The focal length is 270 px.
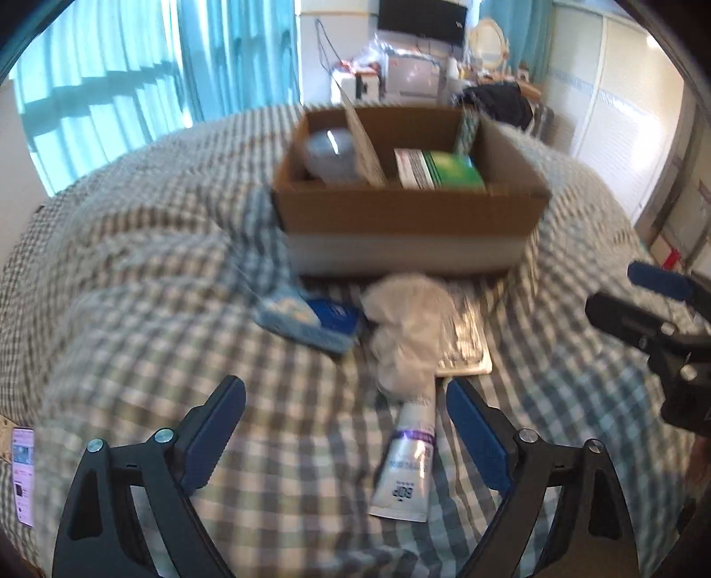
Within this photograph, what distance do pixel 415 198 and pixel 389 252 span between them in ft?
0.17

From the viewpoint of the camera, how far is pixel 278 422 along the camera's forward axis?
0.15m

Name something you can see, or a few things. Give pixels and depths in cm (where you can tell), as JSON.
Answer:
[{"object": "open cardboard box", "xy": [409, 213], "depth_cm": 17.0}, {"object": "white tube", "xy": [407, 458], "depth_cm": 14.0}, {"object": "green medicine box", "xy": [444, 171], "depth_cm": 21.2}, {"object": "phone", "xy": [22, 471]}, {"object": "blue tissue pack", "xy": [310, 320], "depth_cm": 18.7}, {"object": "crumpled white cloth", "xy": [404, 324], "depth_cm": 18.4}]

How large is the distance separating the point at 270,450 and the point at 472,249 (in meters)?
0.20

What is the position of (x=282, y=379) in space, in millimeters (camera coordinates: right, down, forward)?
(-41, 49, 169)

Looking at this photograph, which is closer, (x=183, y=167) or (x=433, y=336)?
(x=433, y=336)

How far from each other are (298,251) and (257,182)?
0.641 feet

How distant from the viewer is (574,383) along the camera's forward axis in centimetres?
14.0

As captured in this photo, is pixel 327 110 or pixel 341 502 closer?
pixel 341 502

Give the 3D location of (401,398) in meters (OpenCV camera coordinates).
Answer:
(0.037, 0.064, 0.175)

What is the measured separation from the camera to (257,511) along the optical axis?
0.296 ft

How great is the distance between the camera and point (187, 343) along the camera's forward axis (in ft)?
0.50

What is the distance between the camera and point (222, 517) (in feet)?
0.27

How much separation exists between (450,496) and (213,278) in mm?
238

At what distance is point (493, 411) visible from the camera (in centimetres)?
7.8

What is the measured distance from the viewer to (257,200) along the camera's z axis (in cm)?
31.0

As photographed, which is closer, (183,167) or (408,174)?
(408,174)

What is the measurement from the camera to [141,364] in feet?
0.42
